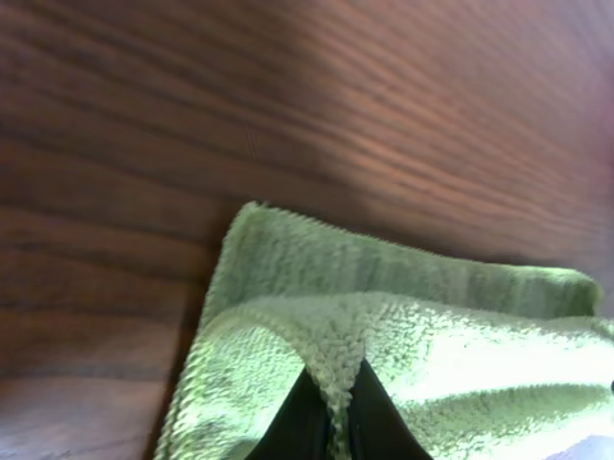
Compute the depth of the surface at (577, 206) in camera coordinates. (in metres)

~0.281 m

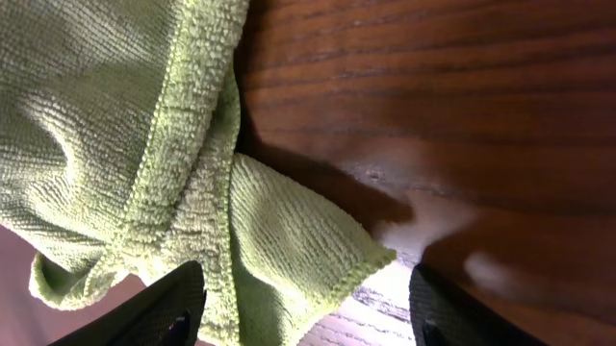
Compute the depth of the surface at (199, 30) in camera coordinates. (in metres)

~0.100 m

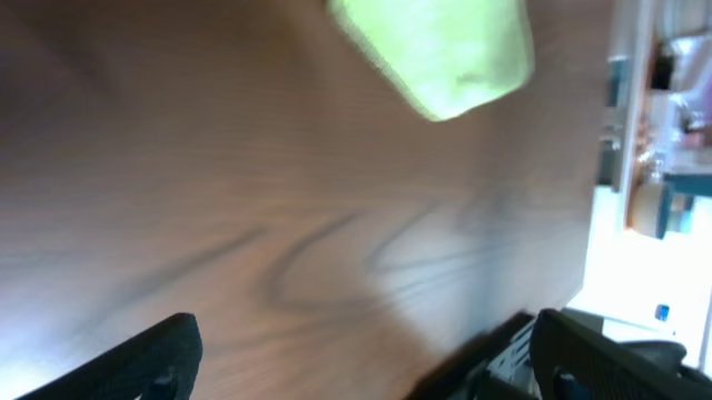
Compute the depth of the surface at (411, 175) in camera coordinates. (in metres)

~0.325 m

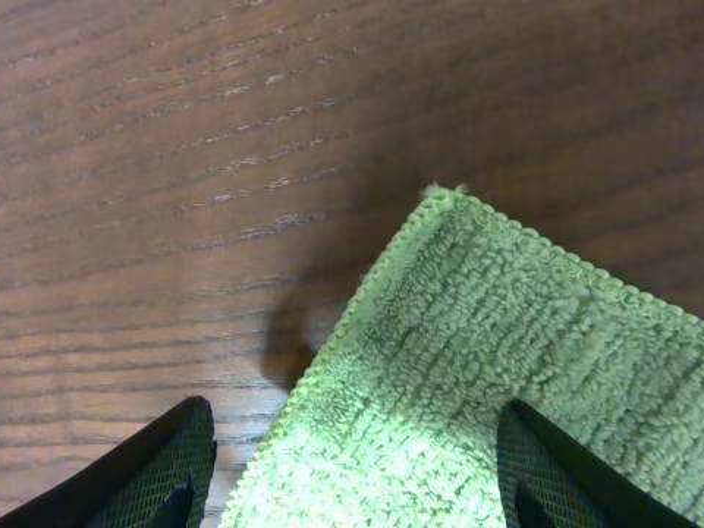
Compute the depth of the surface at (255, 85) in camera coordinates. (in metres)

~0.105 m

